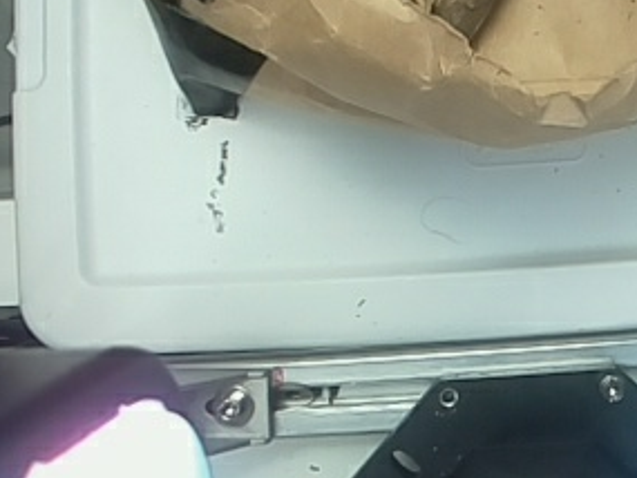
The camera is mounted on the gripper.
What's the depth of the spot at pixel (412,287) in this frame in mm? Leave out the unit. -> 290
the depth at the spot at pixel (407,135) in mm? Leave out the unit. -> 288
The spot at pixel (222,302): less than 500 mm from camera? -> Yes.
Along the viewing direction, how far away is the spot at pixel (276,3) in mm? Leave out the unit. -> 183
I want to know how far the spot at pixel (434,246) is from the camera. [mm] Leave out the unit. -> 288
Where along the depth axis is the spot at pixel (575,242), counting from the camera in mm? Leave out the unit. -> 278
